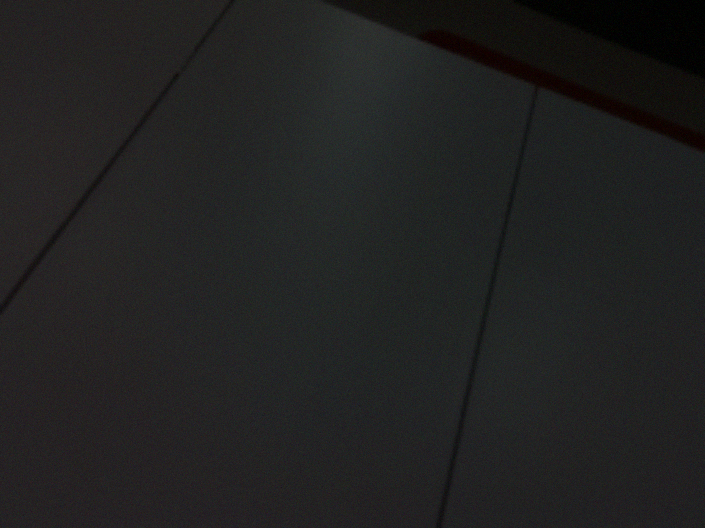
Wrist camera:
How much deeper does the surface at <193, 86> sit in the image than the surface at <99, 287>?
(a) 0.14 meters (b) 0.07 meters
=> (a)
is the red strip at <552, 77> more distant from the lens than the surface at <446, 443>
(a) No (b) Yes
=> (b)
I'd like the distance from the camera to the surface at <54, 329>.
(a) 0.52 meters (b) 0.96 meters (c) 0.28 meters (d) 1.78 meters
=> (a)
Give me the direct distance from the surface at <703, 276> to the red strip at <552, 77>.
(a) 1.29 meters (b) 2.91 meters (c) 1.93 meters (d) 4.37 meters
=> (a)
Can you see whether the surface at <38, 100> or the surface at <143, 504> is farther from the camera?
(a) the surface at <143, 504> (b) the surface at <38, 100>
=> (b)
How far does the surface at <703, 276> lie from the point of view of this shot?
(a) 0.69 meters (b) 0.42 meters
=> (a)
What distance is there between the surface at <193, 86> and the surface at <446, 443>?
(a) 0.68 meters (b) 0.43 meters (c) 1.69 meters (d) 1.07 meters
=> (b)
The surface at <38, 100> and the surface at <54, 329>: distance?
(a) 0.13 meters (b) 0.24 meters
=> (b)
